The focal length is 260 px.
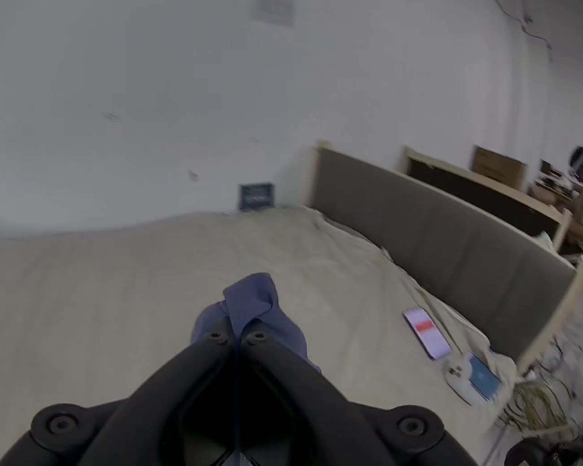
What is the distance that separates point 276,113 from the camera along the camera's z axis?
3.518 ft

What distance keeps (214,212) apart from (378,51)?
4.289ft

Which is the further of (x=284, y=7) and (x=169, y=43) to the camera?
(x=284, y=7)

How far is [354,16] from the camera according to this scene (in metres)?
1.017

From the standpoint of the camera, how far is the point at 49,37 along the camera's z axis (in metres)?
0.425

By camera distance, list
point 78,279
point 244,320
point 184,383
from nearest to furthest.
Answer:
1. point 184,383
2. point 244,320
3. point 78,279

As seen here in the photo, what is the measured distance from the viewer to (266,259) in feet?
2.710

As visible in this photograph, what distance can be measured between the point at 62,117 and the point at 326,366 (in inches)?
46.02

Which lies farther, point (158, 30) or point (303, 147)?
point (303, 147)

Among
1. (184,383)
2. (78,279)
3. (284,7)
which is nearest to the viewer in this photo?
(184,383)

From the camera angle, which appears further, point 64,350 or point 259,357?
point 64,350

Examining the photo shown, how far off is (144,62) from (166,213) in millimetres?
649

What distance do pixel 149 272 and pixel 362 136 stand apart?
130.2cm

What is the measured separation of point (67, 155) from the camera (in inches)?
26.80

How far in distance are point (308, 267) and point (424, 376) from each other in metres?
0.471

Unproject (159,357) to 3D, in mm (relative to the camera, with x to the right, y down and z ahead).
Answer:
(-260, 270, 445)

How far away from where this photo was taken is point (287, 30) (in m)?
0.903

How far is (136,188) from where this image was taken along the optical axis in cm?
89.8

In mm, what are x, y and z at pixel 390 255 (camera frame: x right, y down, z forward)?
(351, 82, 867)

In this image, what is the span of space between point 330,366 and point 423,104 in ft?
6.008

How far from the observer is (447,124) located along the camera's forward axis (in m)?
1.844

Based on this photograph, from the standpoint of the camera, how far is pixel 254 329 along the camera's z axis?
103 mm

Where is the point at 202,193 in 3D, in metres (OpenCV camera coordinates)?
(-0.390, -0.174, 1.067)
